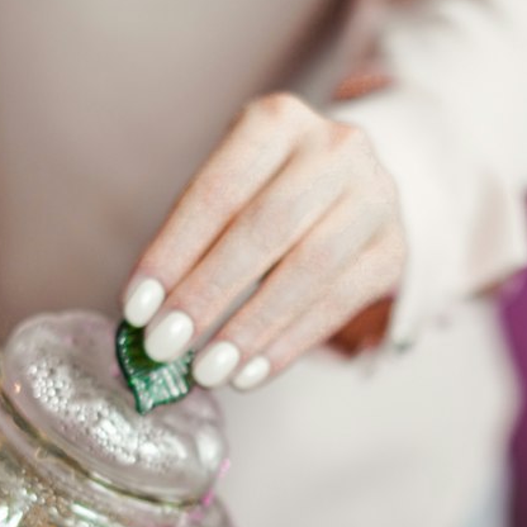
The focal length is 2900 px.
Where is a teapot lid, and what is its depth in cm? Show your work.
Position in the image: (108, 411)
Edge pixels: (8, 340), (212, 485)
Apparent size = √((212 − 8)² + (485 − 340)²) = 250 px
Physical size ≈ 7.3 cm
Depth = focal length × physical size / apparent size = 2900 × 7.3 / 250 = 84.7 cm
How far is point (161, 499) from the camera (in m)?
0.842
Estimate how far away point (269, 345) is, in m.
0.919
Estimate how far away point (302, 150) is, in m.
0.931
